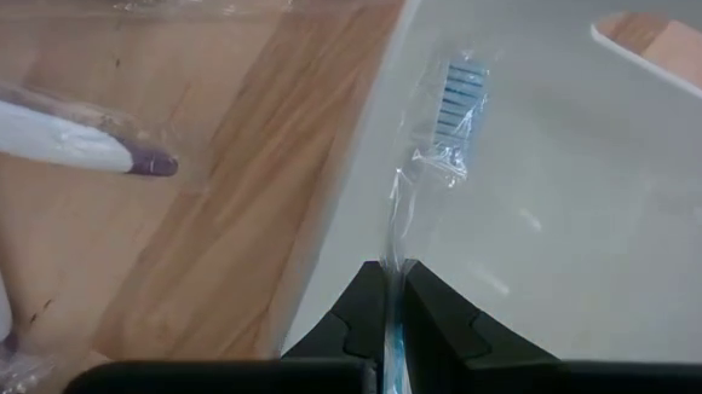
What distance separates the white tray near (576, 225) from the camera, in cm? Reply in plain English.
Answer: Measured from the camera, the white tray near (576, 225) is 15.7 centimeters away.
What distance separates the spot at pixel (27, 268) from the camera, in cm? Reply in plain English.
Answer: Measured from the camera, the spot at pixel (27, 268) is 13.3 centimeters away.
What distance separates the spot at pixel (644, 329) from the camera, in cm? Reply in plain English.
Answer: Measured from the camera, the spot at pixel (644, 329) is 16.8 centimeters away.
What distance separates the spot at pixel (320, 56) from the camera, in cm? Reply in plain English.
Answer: Measured from the camera, the spot at pixel (320, 56) is 12.9 centimeters away.
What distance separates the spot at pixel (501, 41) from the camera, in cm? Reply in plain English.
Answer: Measured from the camera, the spot at pixel (501, 41) is 13.6 centimeters away.
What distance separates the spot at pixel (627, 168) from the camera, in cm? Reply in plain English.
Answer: Measured from the camera, the spot at pixel (627, 168) is 15.4 centimeters away.
